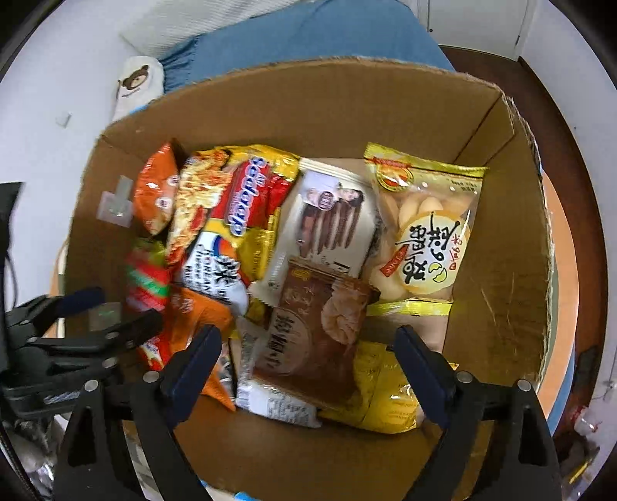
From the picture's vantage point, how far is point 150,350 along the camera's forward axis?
0.590 ft

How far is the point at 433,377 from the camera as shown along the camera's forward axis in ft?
0.23

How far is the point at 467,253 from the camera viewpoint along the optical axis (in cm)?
14.5

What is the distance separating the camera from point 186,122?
148 mm

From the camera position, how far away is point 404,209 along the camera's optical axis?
12.9 centimetres

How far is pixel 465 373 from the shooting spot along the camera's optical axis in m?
0.07

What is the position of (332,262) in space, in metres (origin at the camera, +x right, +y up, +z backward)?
(0.017, -0.001, -0.160)

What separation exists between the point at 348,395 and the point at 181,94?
23.8 centimetres

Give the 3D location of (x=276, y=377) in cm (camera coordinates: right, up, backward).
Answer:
(-2.0, -7.6, -14.1)

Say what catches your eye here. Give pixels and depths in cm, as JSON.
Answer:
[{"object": "yellow rice cracker bag", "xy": [428, 235], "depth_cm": 12.7}, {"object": "brown cookie packet", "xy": [312, 328], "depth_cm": 14.5}, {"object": "chocolate stick packet", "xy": [328, 223], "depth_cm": 16.2}, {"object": "box", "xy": [501, 269], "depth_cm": 10.6}]

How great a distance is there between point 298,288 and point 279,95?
0.412 feet

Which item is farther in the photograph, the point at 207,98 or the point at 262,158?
the point at 262,158

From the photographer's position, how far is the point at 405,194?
124 millimetres

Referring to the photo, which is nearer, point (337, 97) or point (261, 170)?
point (337, 97)

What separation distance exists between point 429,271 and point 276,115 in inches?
5.65

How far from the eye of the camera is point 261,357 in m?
0.15

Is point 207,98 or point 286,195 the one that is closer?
point 207,98

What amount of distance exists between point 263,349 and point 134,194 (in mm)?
215
